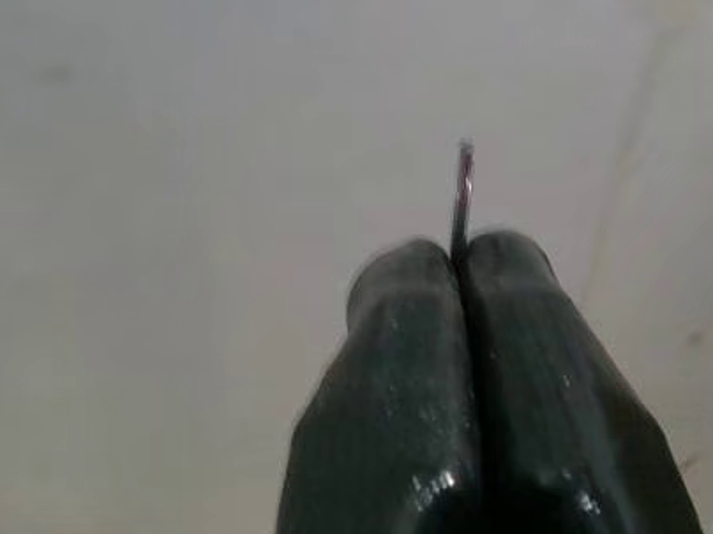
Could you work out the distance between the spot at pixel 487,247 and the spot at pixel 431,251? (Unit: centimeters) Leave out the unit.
0.7
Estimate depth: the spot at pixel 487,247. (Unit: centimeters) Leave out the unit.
9.0
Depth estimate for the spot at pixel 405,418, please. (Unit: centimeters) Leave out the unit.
6.2
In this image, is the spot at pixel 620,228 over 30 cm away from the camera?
Yes.
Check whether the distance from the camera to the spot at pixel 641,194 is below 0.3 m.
No.
